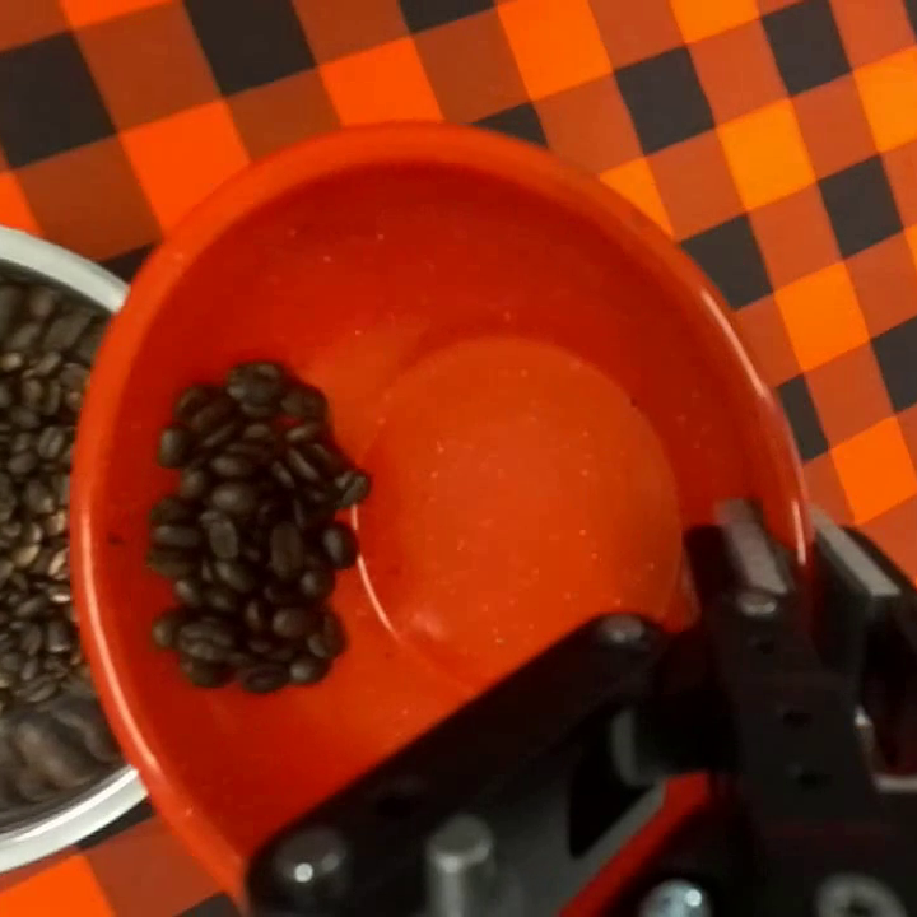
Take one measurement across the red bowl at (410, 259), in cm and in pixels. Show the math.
Actual span ≈ 13.6 cm
Edges: (80, 624), (694, 267)
Span in pixels = √((694 - 80)² + (624 - 267)²) = 710 px
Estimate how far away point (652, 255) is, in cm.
16.5
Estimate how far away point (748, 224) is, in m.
0.433
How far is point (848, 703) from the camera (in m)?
0.100
